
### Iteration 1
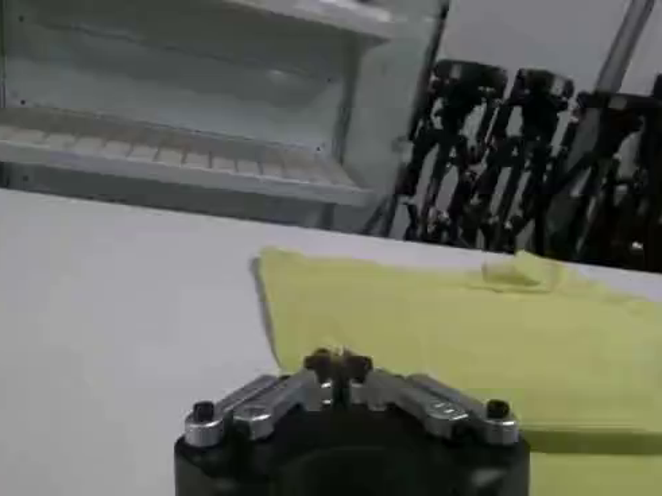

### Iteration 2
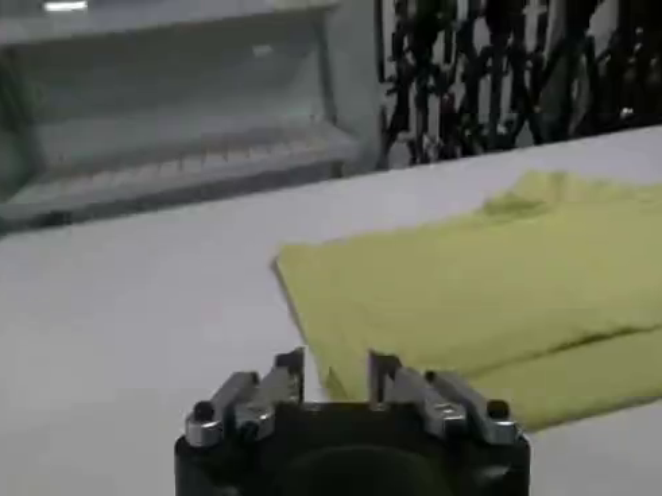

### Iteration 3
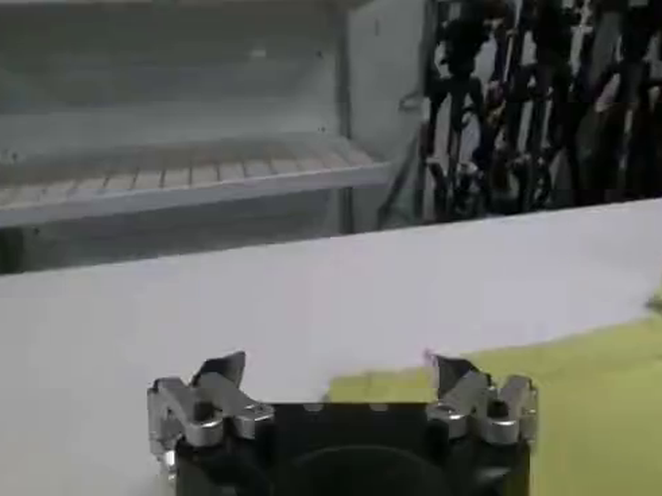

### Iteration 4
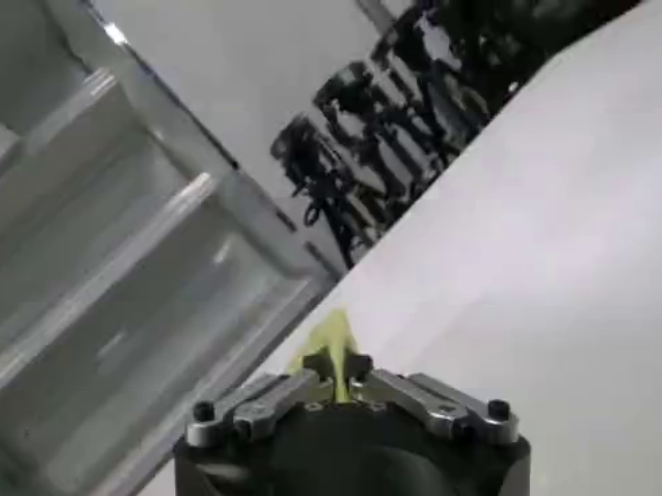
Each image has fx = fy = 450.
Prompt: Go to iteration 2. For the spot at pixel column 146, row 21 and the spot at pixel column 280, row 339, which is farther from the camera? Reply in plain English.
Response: I'd go with the spot at pixel column 146, row 21.

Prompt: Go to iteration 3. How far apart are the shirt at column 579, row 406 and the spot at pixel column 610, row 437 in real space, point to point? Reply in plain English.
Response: Close to 2.3 centimetres.

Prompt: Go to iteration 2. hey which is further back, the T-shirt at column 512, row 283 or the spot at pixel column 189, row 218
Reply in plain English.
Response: The spot at pixel column 189, row 218 is farther.

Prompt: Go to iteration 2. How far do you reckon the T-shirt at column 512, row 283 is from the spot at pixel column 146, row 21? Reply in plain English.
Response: 92.7 centimetres or so.

